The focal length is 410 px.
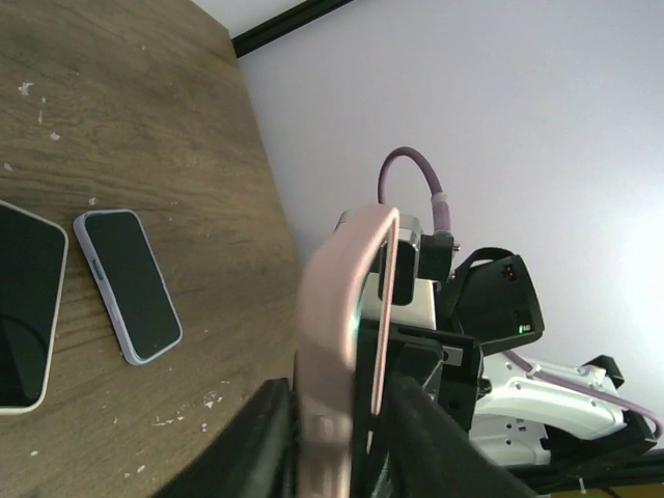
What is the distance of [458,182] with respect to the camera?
0.80 meters

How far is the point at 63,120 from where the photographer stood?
39.5cm

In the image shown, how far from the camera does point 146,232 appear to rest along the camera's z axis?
45.8 centimetres

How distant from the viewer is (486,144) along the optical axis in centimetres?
78.1

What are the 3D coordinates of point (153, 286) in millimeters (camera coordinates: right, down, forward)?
(-193, 36, 425)

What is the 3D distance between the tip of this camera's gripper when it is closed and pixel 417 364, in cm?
10.8

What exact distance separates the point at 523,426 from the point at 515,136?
0.53 meters

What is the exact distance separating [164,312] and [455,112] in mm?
647

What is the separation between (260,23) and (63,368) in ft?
2.62

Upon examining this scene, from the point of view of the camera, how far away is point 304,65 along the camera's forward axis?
2.853 feet

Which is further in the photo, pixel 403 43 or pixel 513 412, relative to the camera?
pixel 403 43

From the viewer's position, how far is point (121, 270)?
15.49 inches

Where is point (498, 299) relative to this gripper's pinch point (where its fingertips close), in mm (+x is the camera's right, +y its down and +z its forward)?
(108, -3, 177)

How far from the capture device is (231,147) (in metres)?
0.71

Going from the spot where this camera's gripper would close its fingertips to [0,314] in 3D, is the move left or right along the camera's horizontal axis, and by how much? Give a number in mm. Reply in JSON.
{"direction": "left", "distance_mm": 238}

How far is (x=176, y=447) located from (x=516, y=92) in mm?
791

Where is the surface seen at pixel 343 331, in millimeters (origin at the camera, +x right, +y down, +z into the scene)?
(2, 16, 80)

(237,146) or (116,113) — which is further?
(237,146)

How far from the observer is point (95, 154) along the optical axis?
42.2 cm

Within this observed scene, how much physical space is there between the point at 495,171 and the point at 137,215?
0.63 metres

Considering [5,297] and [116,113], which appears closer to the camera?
[5,297]

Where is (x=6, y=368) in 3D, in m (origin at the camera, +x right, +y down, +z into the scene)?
(-0.227, 0.080, 0.277)

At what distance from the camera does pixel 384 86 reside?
0.83 meters

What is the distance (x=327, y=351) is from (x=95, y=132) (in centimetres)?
45.8

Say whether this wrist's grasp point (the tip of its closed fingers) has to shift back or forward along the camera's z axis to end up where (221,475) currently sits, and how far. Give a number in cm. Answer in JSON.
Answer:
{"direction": "back", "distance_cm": 4.1}

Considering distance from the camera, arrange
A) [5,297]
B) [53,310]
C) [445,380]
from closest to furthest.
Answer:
[445,380] → [5,297] → [53,310]

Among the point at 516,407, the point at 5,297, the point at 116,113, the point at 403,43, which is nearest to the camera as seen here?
the point at 5,297
